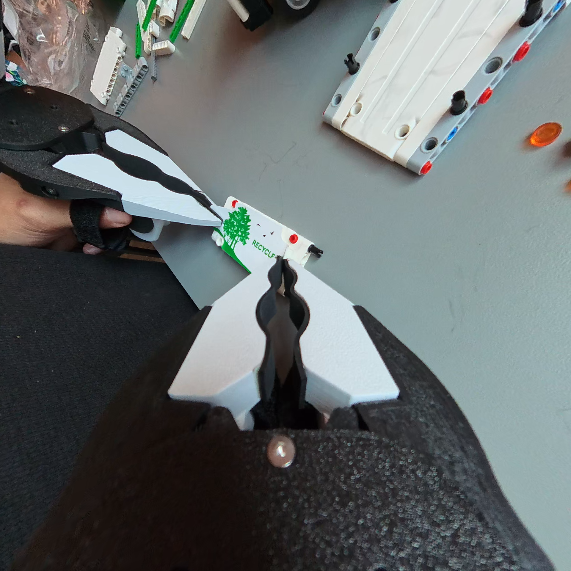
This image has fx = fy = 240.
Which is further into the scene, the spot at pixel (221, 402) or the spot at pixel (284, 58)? The spot at pixel (284, 58) is the farther one.
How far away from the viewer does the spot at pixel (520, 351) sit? Roughly 9.7 cm.
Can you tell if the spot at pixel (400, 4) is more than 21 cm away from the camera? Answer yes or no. No
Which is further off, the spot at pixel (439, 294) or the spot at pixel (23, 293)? It's the spot at pixel (23, 293).
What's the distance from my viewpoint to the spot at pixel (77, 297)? It's about 17.8 cm away.
